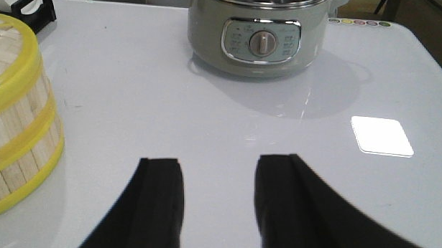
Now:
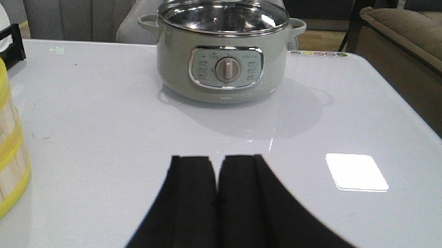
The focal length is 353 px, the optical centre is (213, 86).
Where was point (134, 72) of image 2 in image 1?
[163, 37]
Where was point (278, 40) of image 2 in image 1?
[319, 12]
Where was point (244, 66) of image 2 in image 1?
[281, 40]
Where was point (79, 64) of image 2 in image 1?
[109, 27]
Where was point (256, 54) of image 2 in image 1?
[294, 28]
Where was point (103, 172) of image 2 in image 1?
[134, 145]
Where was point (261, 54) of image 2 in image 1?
[300, 27]
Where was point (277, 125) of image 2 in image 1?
[311, 102]
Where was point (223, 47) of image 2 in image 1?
[259, 20]
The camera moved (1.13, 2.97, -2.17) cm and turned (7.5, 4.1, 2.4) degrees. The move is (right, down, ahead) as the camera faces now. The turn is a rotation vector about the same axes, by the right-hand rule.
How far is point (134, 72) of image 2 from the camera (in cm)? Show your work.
In image 1: (163, 37)
Lens distortion: small
With the camera's turn undone = (163, 37) rotated by (-7.5, -4.1, -2.4) degrees = (136, 86)
Disparity in y = 86 - 72 = 14 px
Pixels from centre = 86 - 86 = 0 px
Depth = (focal length * move down - pixels from centre * move ahead) / disparity = (353 * 2.97 - 0 * (-2.17)) / 14 = (1048.41 - 0) / 14 = 1048.41 / 14 = 74.9 cm
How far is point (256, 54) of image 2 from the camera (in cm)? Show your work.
In image 1: (294, 28)
Lens distortion: small
With the camera's turn undone = (294, 28) rotated by (-7.5, -4.1, -2.4) degrees = (265, 72)
Disparity in y = 72 - 54 = 18 px
Pixels from centre = 72 - 86 = -14 px
Depth = (focal length * move down - pixels from centre * move ahead) / disparity = (353 * 2.97 - (-14) * (-2.17)) / 18 = (1048.41 - 30.38) / 18 = 1018.03 / 18 = 56.6 cm
